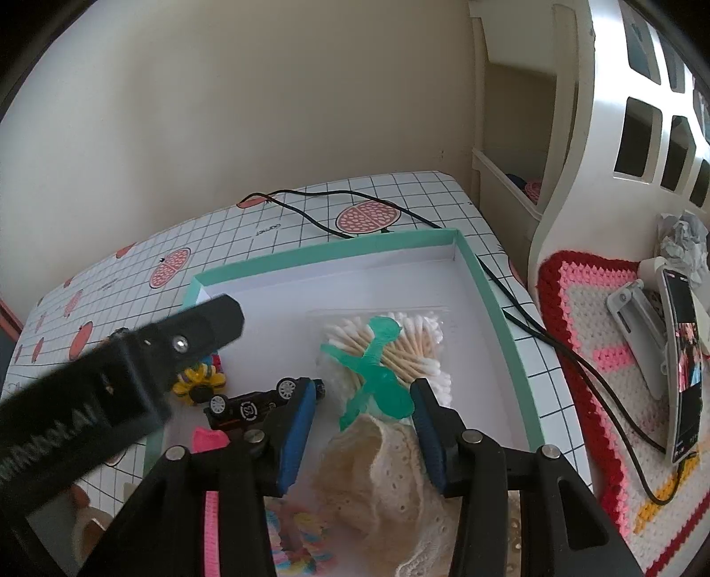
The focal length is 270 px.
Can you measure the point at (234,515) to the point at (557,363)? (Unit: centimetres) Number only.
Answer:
20.4
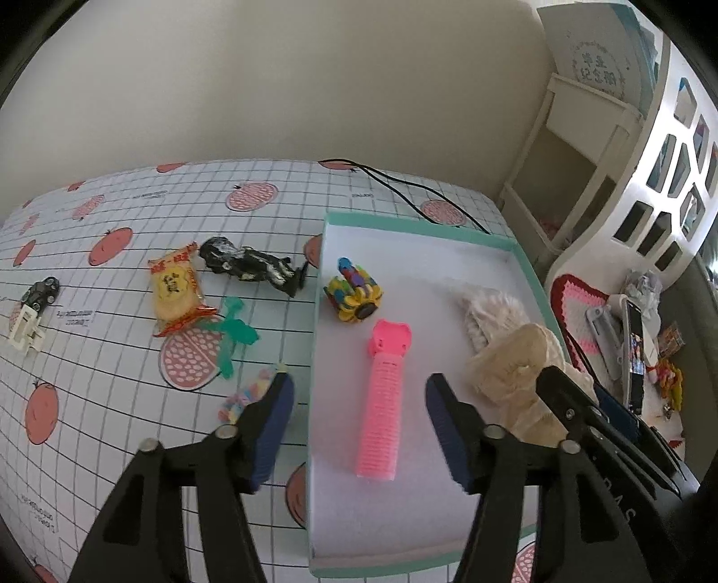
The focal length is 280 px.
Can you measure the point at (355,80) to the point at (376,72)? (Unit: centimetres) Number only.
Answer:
3.8
